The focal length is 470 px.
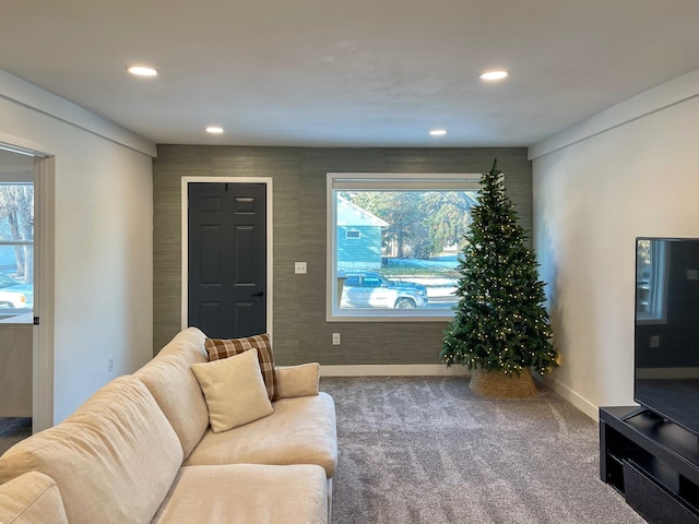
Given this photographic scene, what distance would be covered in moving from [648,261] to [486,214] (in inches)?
69.5

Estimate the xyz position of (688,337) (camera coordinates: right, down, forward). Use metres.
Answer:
(1.71, 0.38, 2.35)

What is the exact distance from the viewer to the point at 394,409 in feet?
13.1

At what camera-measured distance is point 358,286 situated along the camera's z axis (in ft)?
17.2

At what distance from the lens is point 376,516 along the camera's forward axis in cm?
243

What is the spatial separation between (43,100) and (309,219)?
259 centimetres

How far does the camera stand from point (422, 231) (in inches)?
207

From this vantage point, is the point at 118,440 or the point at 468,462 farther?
the point at 468,462

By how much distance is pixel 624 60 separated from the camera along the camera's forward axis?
2.54 metres

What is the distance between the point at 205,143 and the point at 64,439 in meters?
3.85

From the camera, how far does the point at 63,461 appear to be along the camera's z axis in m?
1.39

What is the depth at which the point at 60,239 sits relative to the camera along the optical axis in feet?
10.9

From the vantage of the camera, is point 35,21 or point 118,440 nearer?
point 118,440

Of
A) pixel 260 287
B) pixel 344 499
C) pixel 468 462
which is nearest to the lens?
pixel 344 499

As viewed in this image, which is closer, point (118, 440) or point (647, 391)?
point (118, 440)

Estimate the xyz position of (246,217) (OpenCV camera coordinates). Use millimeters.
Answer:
(-1105, -474, 4984)

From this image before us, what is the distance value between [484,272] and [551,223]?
1.03 m

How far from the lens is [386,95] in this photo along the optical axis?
3.16 meters

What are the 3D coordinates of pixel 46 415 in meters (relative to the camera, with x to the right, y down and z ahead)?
(-2.12, 1.07, 3.26)

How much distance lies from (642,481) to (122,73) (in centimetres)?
368

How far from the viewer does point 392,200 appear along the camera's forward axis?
520 centimetres

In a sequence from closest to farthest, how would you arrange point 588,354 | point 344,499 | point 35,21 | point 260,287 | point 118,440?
1. point 118,440
2. point 35,21
3. point 344,499
4. point 588,354
5. point 260,287

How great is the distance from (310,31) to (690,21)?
1694mm
